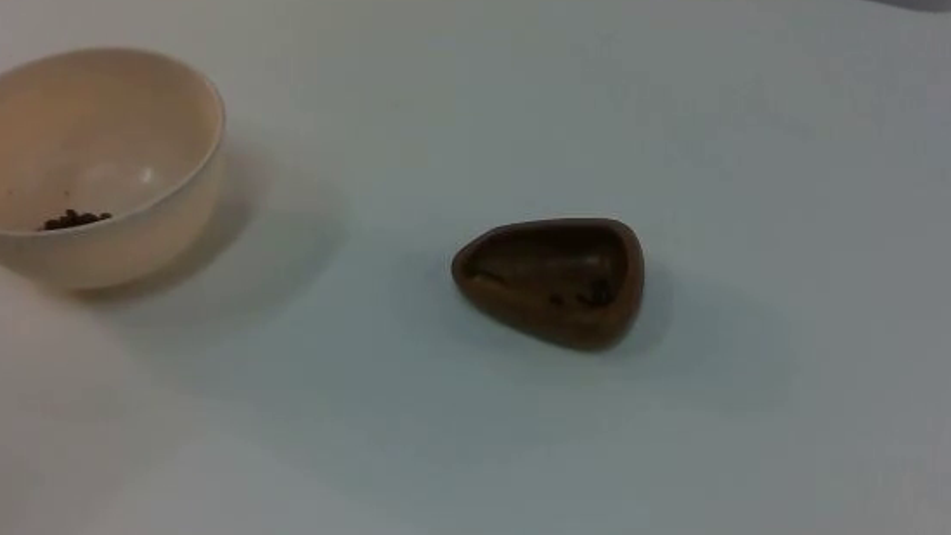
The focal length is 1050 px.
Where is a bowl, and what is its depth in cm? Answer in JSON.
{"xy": [82, 134], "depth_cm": 58.4}
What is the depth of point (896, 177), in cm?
58.3
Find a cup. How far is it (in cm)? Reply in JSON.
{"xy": [553, 281], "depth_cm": 52.8}
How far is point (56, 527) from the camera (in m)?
0.456
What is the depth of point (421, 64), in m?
0.669
